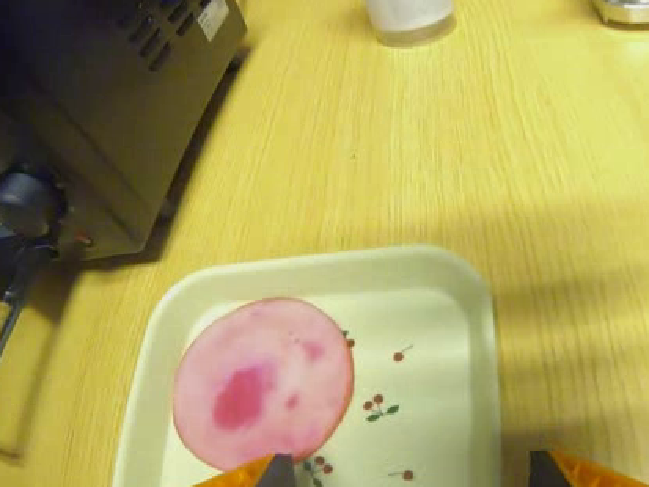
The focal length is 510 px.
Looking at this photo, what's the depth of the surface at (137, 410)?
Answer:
20.5 cm.
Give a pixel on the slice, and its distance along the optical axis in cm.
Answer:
(263, 382), 20.3 cm
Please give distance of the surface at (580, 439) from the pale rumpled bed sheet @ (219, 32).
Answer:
I can't answer that: there isn't a pale rumpled bed sheet in the photo.
